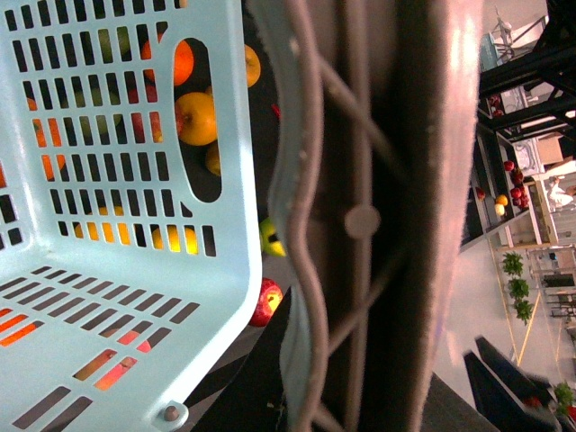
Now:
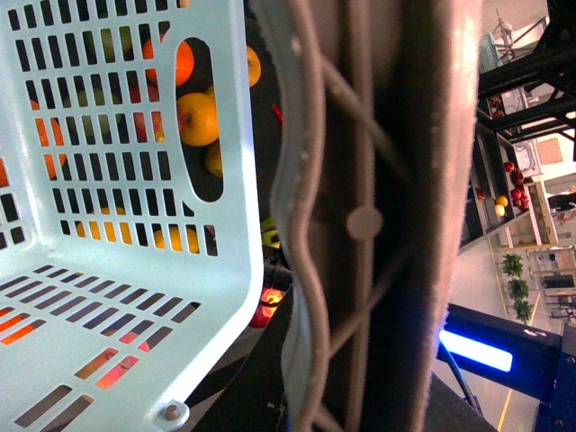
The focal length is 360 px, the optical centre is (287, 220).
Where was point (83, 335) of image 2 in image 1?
[81, 336]
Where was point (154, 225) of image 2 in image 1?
[152, 226]
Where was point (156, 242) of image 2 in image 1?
[154, 243]
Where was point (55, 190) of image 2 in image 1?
[53, 191]
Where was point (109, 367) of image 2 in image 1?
[107, 369]
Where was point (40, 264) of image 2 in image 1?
[38, 265]
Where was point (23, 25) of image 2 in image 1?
[20, 26]
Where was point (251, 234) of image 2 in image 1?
[249, 234]
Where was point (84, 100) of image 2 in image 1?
[81, 100]
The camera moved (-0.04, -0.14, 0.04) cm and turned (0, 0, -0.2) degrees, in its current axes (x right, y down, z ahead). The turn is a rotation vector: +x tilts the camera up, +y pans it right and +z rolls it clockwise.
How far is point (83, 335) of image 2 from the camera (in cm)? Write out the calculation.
Match in image 1: (81, 336)
Lens distortion: small
Without the rotation = (81, 336) rotated by (0, 0, 0.2) degrees = (81, 335)
Shift in x = 81 - 83 = -2 px, too small to triangulate
Depth ≈ 22.0 cm
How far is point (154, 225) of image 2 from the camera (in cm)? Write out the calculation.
Match in image 1: (152, 226)
Lens distortion: small
Without the rotation = (152, 226) rotated by (0, 0, 0.2) degrees = (152, 226)
Shift in x = 152 - 154 = -2 px, too small to triangulate
Depth ≈ 27.2 cm
